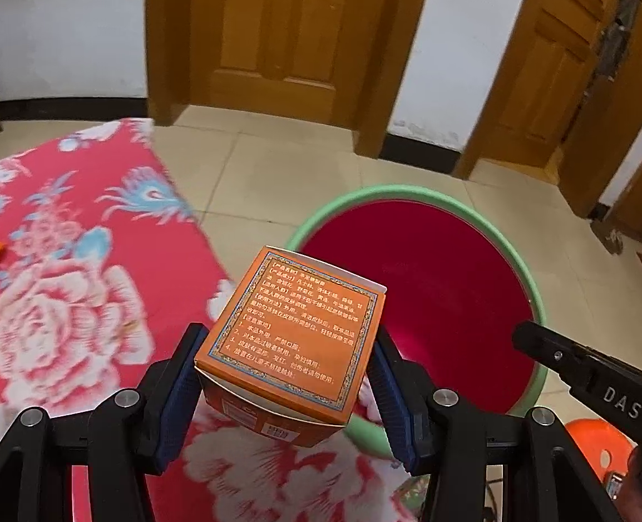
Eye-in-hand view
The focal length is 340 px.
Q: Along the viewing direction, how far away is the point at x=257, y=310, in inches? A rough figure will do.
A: Roughly 4in from the viewpoint.
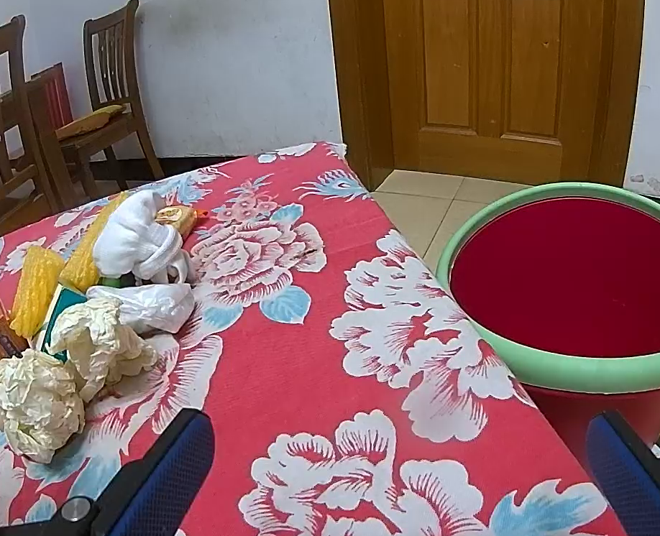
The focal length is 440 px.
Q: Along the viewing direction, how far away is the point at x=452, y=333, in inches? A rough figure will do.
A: Roughly 9in from the viewpoint.
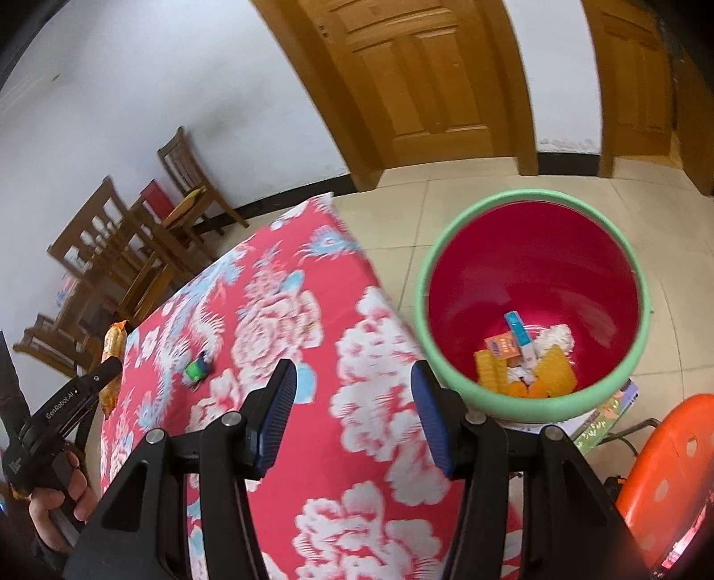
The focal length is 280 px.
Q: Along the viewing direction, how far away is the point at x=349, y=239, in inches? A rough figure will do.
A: Roughly 13in from the viewpoint.
